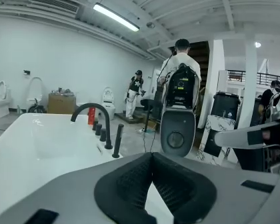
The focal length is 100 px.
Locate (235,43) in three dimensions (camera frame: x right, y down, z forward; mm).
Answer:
(4312, -3090, 2774)

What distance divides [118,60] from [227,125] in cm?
503.9

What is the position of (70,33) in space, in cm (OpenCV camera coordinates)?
(-287.9, -299.3, 292.7)

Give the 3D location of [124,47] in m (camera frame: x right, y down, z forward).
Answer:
(-0.848, -3.150, 4.415)

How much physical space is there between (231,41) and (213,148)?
4.774 m

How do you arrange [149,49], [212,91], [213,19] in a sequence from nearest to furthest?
[213,19]
[212,91]
[149,49]

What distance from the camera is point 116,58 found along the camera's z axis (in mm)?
4487

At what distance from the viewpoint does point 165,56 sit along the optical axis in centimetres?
523.4

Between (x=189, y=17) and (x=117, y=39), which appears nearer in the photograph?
(x=189, y=17)

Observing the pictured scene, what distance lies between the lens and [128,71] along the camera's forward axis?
16.752 ft

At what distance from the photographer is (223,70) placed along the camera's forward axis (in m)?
3.467

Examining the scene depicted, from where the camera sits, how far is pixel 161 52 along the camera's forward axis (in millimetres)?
4897

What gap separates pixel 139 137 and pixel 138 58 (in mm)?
4412

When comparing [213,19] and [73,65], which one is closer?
[213,19]

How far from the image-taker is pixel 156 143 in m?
2.969

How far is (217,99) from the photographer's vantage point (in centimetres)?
269.7

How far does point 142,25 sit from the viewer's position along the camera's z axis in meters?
3.158

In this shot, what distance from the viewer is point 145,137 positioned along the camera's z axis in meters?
3.271

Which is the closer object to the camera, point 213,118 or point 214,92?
point 213,118

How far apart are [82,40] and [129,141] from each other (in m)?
4.266

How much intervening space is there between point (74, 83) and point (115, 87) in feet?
6.208

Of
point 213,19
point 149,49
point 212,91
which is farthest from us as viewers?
point 149,49

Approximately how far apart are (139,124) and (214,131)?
117.75 inches
